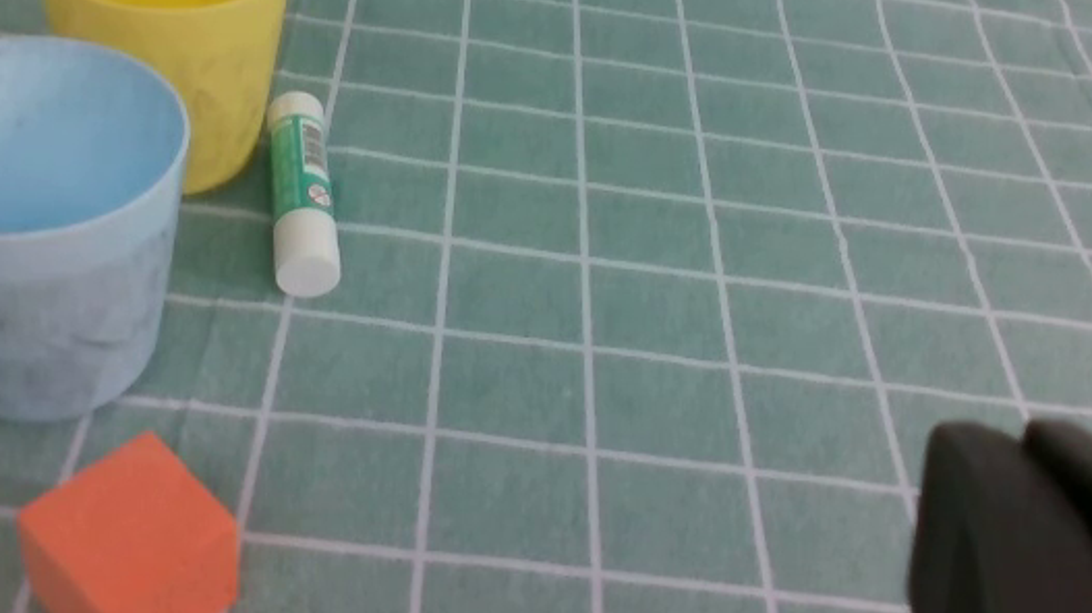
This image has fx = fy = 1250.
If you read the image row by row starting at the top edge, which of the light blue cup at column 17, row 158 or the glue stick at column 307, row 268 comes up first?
the light blue cup
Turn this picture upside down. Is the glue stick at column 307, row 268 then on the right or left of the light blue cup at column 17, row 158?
left
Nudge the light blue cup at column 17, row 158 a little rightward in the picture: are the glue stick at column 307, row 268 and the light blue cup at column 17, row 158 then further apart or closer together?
closer together
